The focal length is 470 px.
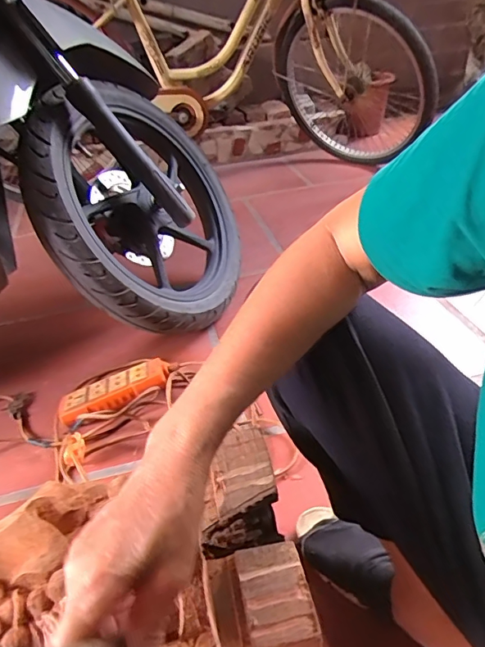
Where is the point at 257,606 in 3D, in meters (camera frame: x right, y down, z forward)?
(0.010, 0.181, 0.300)

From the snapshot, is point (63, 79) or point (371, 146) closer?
point (63, 79)

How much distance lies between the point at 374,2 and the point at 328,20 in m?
0.189

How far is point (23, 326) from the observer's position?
1.053 metres

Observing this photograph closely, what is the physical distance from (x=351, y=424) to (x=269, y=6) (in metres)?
1.505

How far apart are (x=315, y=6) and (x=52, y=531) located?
5.279 feet

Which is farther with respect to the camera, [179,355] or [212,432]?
[179,355]

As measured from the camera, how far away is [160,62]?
4.640ft

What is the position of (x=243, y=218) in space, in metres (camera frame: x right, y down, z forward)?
(0.004, -0.339, 1.507)

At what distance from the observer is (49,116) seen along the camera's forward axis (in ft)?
2.603

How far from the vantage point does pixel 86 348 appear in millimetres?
1004

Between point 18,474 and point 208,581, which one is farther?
point 18,474

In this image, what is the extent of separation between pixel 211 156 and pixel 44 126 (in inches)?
47.19

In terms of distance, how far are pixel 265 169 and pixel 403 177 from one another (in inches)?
65.10

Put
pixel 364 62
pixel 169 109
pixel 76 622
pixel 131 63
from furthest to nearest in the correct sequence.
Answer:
pixel 364 62
pixel 169 109
pixel 131 63
pixel 76 622

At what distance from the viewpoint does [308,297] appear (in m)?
0.351

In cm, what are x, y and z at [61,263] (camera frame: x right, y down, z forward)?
(-29.3, -9.8, 75.9)

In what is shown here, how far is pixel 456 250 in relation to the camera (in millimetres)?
269

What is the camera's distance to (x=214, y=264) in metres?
1.089

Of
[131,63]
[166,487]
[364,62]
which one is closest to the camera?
[166,487]

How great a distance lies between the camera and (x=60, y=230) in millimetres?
745

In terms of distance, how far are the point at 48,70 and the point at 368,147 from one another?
1.459m

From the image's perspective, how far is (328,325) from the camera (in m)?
0.369
